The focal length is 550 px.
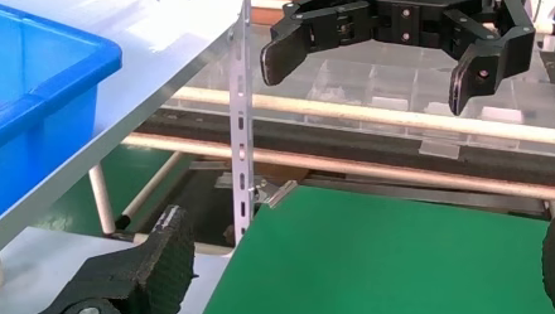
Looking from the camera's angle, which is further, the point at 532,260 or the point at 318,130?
the point at 318,130

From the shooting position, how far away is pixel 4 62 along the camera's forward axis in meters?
0.404

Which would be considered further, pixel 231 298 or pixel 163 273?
pixel 231 298

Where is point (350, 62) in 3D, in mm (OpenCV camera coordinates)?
(164, -209, 1226)

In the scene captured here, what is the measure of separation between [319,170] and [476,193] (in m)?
0.279

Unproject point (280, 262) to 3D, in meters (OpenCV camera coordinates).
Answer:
(0.005, 0.133, 0.685)

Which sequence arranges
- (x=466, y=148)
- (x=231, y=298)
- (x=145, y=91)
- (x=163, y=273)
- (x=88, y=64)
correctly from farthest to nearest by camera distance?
(x=466, y=148) > (x=231, y=298) > (x=145, y=91) > (x=88, y=64) > (x=163, y=273)

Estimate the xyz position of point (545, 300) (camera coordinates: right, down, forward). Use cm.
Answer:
(32.2, 17.3, 61.7)

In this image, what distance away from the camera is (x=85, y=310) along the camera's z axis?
4.39 inches

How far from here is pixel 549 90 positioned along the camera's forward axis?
1.095m

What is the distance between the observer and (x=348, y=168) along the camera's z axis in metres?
0.937

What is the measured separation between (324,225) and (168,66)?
0.329 metres

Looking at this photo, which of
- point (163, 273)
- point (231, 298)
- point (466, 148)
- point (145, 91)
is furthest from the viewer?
point (466, 148)

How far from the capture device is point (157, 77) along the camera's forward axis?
503 millimetres

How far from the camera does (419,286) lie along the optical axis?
0.643 meters

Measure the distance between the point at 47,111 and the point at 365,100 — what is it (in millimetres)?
793

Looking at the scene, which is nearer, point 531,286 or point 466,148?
point 531,286

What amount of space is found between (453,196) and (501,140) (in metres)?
0.128

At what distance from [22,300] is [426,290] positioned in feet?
1.828

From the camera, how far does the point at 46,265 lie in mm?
864

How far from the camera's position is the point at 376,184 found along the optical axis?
0.959 m

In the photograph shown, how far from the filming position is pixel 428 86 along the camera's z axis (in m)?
1.118

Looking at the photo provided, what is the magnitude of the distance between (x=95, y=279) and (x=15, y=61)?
1.044 feet
